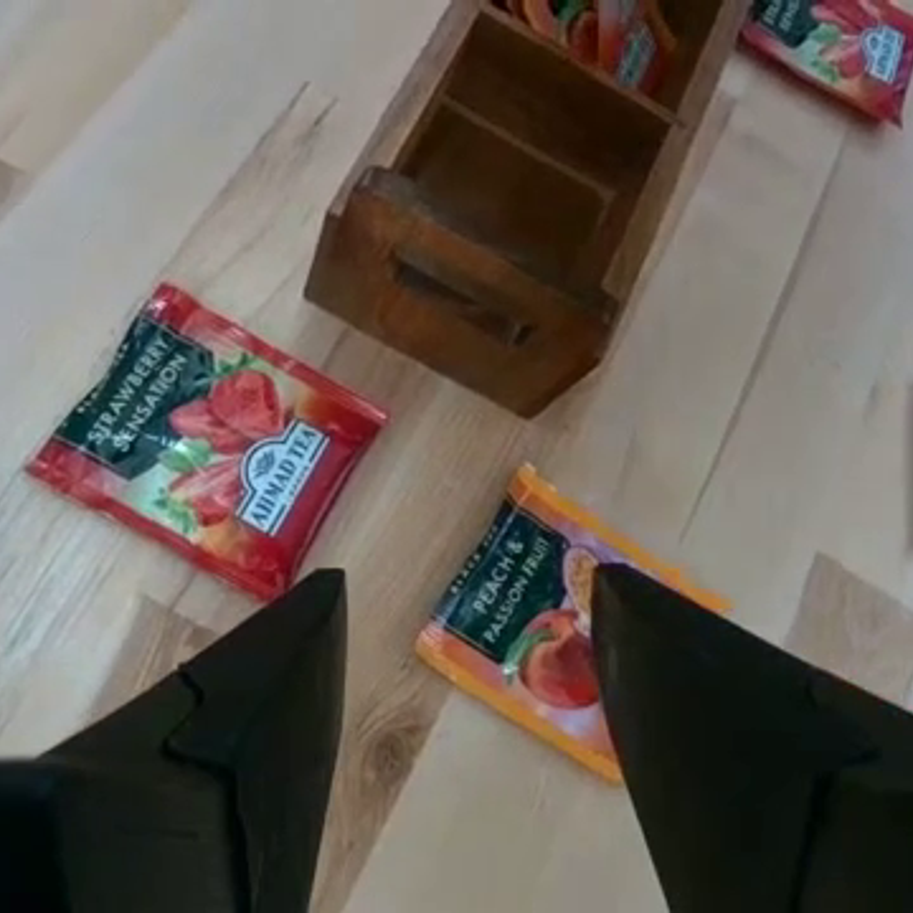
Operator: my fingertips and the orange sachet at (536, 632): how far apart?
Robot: approx. 5.0 in
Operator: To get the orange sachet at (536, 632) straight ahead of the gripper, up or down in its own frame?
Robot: down
